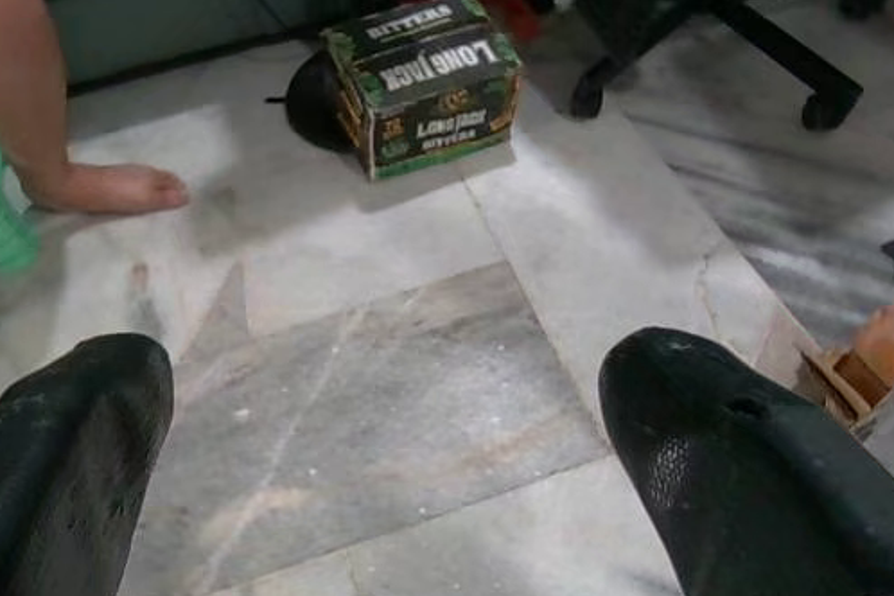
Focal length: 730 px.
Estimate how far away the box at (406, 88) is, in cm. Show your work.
True size ~ 26.0 cm
Opposite edges: (338, 109), (515, 56)
Apparent size = sqrt((515 - 338)**2 + (109 - 56)**2) = 185 px
Distance = focal length * true size / apparent size = 730 * 26.0 / 185 = 102.6 cm
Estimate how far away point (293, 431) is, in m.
0.866
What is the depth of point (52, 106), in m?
0.892
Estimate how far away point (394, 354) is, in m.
0.912
